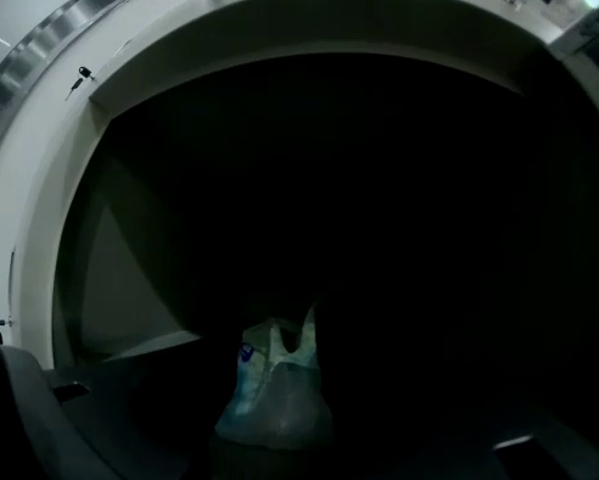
So which is further, the spot at pixel (164, 283) or the spot at pixel (138, 257)?
[A] the spot at pixel (164, 283) [B] the spot at pixel (138, 257)
Answer:
[A]
The spot at pixel (179, 312) — depth?
[A] 229 mm [B] 113 mm [C] 463 mm
Answer:
[A]
Find the distance between the spot at pixel (180, 325) and the camera.
[A] 233 mm [B] 60 mm [C] 118 mm
Answer:
[A]
Give the depth of the spot at pixel (138, 235) relative to the camera.
[A] 331 mm [B] 226 mm [C] 155 mm [D] 483 mm
Answer:
[C]
From where this photo was taken, how far away is the spot at pixel (118, 286)?
[A] 134 mm [B] 215 mm
Answer:
[A]
